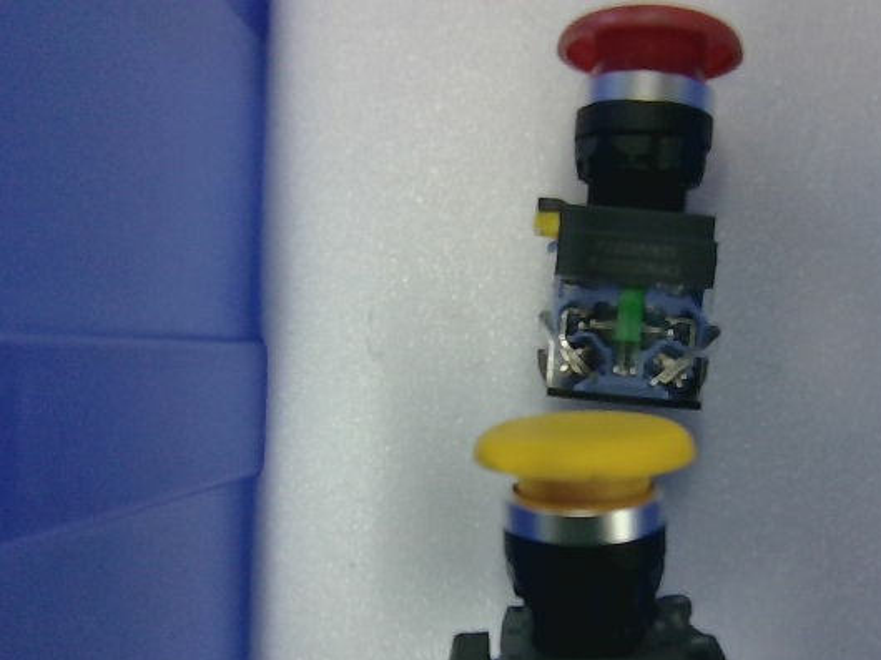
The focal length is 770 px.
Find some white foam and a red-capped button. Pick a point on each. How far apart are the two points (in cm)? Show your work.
White foam: at (423, 117), depth ≈ 18.6 cm
Red-capped button: at (689, 42), depth ≈ 15.2 cm
Gap across the image ≈ 5.7 cm
Depth gap = 18.6 - 15.2 = 3.4 cm
Total distance = √(gap across the image² + depth gap²) = √(5.7² + 3.4²) = 6.6 cm
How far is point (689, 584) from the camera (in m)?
0.19
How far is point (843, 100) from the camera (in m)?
0.18
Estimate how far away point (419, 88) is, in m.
0.18
